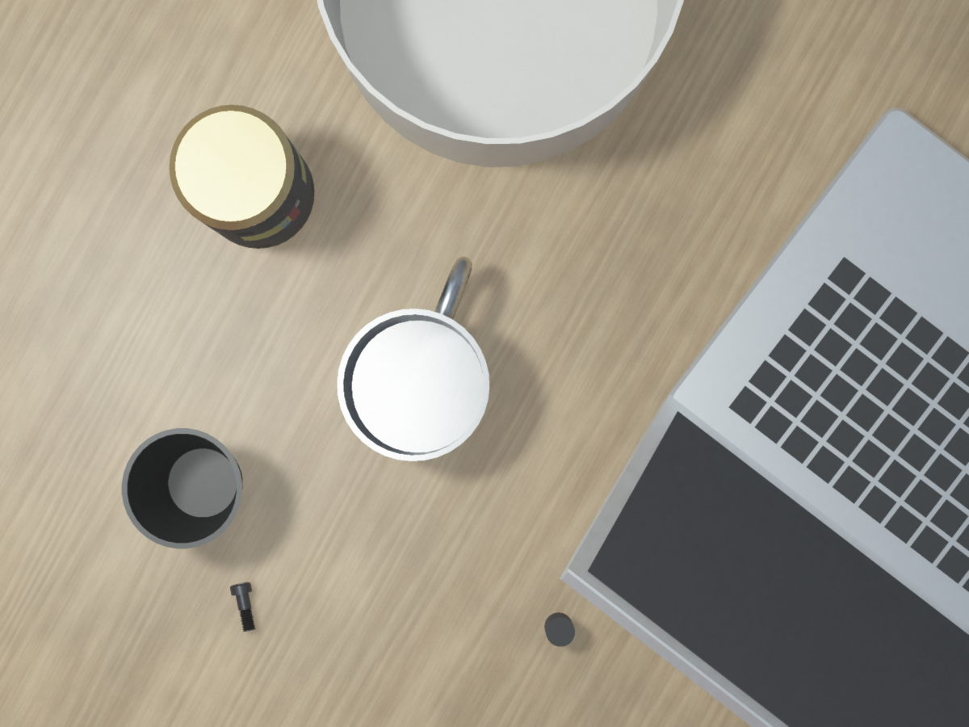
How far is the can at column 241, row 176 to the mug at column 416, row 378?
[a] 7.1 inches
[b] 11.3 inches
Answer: [a] 7.1 inches
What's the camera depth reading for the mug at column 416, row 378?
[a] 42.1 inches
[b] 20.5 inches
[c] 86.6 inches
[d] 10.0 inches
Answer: [a] 42.1 inches
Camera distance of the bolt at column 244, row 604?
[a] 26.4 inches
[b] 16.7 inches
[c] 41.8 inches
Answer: [c] 41.8 inches
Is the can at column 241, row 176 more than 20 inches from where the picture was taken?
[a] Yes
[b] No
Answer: [a] Yes
